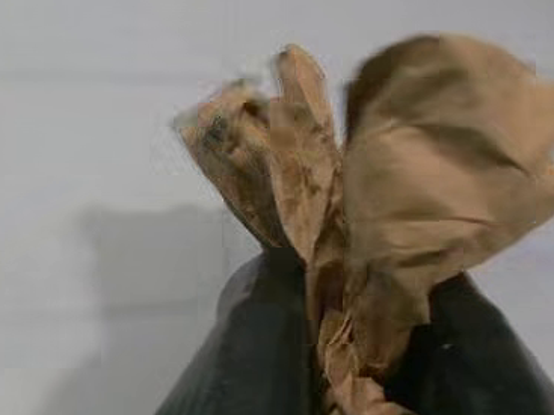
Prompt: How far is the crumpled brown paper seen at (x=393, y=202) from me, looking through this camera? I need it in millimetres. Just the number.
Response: 72

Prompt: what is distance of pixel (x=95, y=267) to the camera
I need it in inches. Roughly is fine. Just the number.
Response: 6

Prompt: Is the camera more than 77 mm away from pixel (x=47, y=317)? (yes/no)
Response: yes

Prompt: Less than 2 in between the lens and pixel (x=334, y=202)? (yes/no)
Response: no

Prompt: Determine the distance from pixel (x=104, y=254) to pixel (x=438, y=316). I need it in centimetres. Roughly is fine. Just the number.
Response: 11

